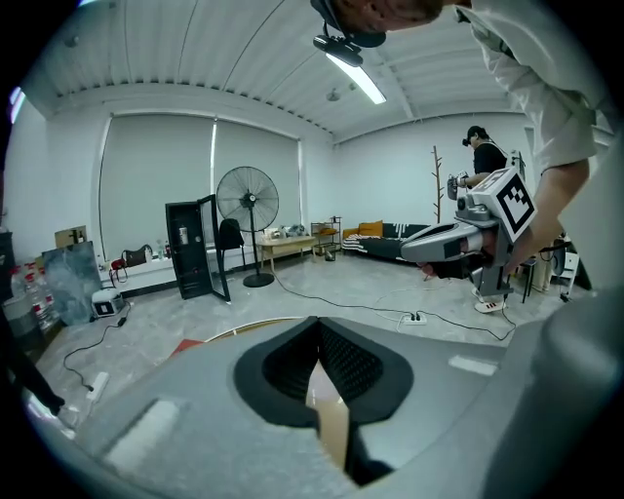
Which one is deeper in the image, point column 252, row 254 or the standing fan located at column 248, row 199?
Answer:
point column 252, row 254
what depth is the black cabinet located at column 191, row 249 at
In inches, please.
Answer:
53.5 inches
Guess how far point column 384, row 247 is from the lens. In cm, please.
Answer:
235.5 centimetres
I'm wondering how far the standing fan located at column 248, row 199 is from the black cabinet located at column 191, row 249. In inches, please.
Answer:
33.7 inches
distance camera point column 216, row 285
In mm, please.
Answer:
1381 millimetres
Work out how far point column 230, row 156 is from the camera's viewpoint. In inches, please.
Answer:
78.8 inches
